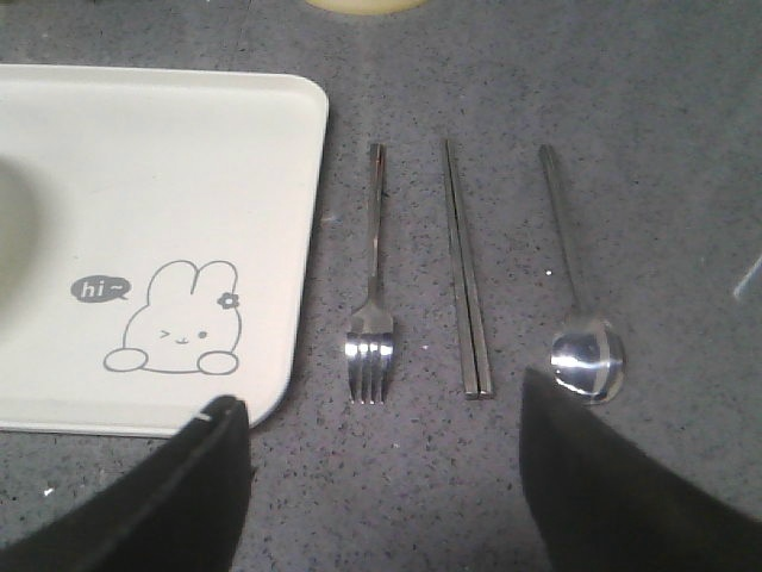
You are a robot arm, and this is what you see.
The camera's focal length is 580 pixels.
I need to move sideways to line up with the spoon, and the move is ten centimetres to the right.
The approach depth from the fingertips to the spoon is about seventeen centimetres.
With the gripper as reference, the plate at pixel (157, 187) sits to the left.
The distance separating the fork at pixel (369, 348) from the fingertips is nineteen centimetres.
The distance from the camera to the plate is thirty-seven centimetres.
